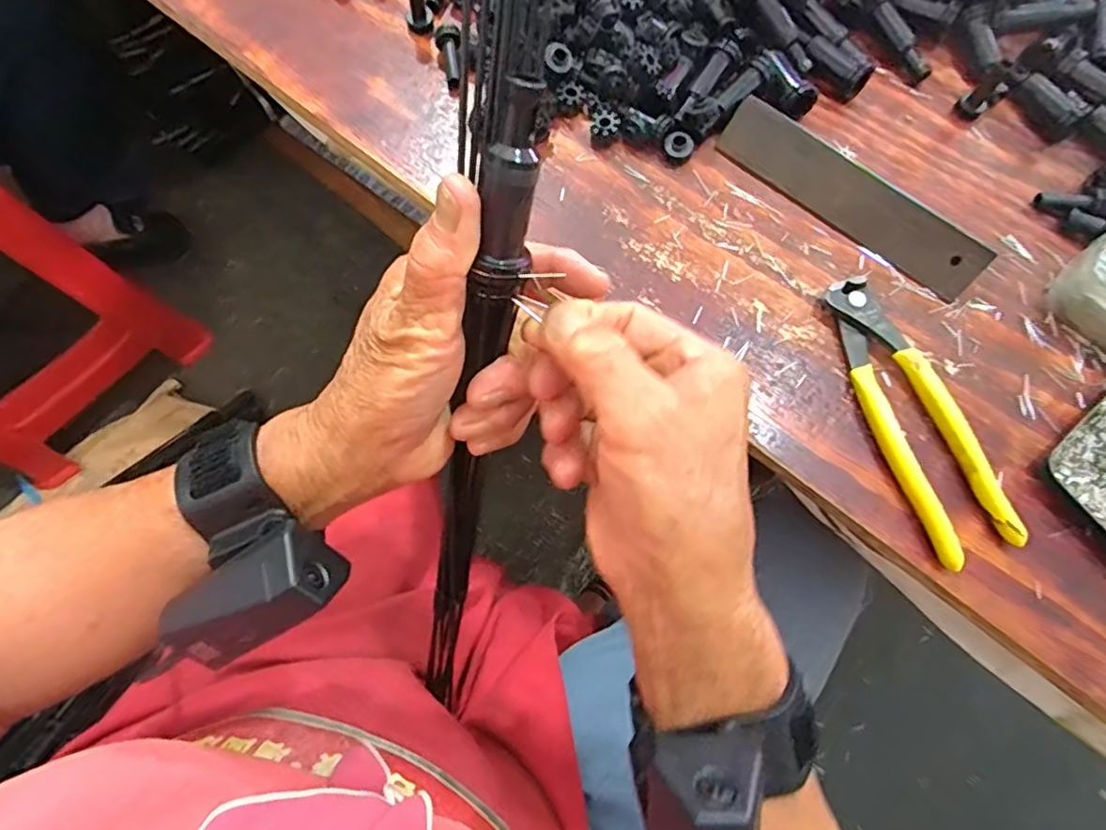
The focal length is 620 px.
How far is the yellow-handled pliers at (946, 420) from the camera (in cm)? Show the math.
Opposite edges: (862, 277), (1006, 543)
Physical size parallel to the image plane ≈ 16.9 cm
Size in pixels = sqrt((1006 - 862)^2 + (543 - 277)^2) = 302 px
Distance = focal length * physical size / size in pixels = 620 * 16.9 / 302 = 34.7 cm
